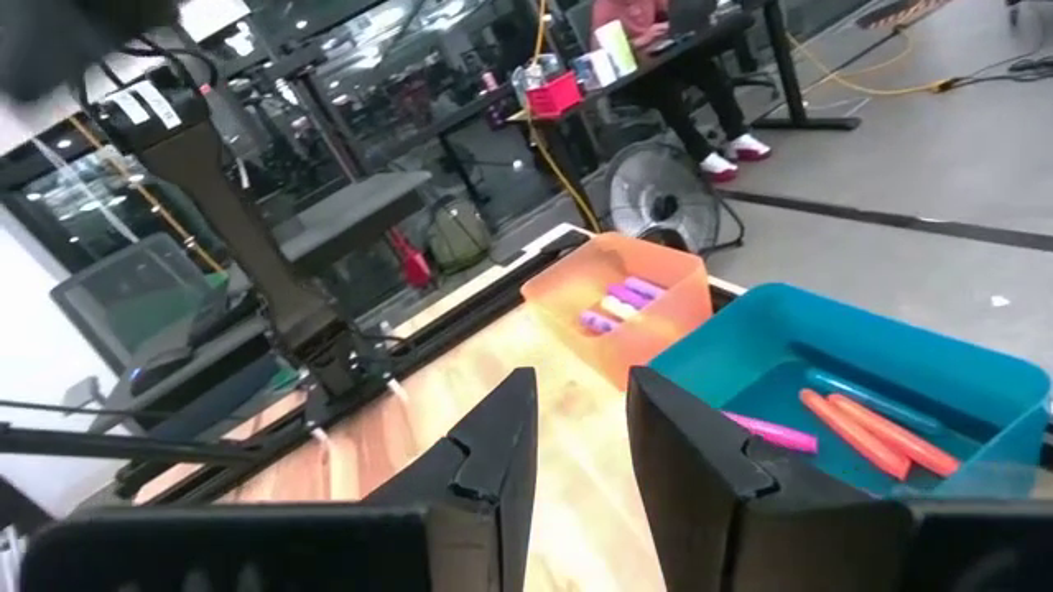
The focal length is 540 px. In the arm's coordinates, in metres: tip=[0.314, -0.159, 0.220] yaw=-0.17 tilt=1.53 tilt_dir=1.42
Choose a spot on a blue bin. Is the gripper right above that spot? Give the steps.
Blue bin: pixel (783, 331)
Spot straight below the gripper: below the picture
Error right in the picture ≈ 0.104 m
Error up in the picture ≈ 0.264 m
Picture right, in the arm's axes = (cos(yaw), sin(yaw)) = (cos(-0.17), sin(-0.17)) = (0.986, -0.169)
Picture up, in the arm's axes = (-sin(yaw), cos(yaw)) = (0.169, 0.986)
Move = error right × picture right + error up × picture up = 0.104 × (0.986, -0.169) + 0.264 × (0.169, 0.986) = (0.147, 0.243) m
Goal = tip + move = (0.314, -0.159) + (0.147, 0.243) = (0.461, 0.084) m
Distance to move = √(0.147² + 0.243²) = 0.284 m
Lined up (within 0.02 m)? 0.284 ≥ 0.02, so no
